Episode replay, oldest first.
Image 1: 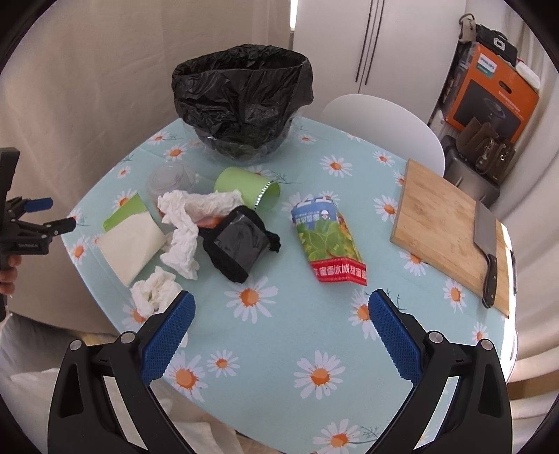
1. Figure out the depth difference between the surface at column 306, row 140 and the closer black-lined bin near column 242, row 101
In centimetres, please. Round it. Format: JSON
{"result_cm": 19}
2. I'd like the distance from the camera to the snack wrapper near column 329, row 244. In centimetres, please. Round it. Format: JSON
{"result_cm": 26}
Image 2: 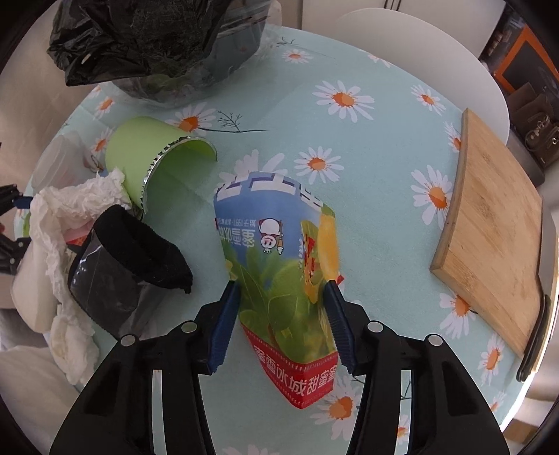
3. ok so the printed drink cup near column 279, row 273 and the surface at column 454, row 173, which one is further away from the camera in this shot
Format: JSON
{"result": "surface at column 454, row 173"}
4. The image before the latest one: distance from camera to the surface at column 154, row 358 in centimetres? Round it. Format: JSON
{"result_cm": 6}
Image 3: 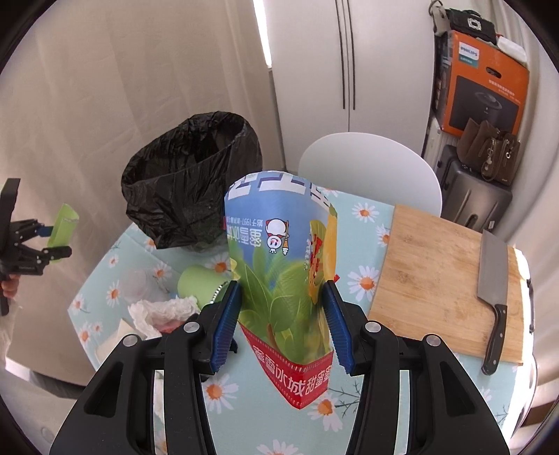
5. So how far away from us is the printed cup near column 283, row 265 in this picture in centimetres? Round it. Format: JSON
{"result_cm": 9}
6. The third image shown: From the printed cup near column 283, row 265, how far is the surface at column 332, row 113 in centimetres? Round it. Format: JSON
{"result_cm": 139}
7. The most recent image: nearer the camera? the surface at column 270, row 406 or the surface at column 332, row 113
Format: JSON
{"result": "surface at column 270, row 406"}
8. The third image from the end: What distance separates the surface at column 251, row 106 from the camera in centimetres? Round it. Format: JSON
{"result_cm": 26}
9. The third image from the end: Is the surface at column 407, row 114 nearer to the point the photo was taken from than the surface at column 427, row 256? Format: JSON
{"result": false}
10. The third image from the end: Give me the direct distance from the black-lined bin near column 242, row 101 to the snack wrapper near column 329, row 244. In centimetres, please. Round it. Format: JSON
{"result_cm": 22}
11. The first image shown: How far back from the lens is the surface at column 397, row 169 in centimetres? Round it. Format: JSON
{"result_cm": 41}
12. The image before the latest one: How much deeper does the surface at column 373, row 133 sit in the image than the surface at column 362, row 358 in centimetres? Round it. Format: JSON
{"result_cm": 11}
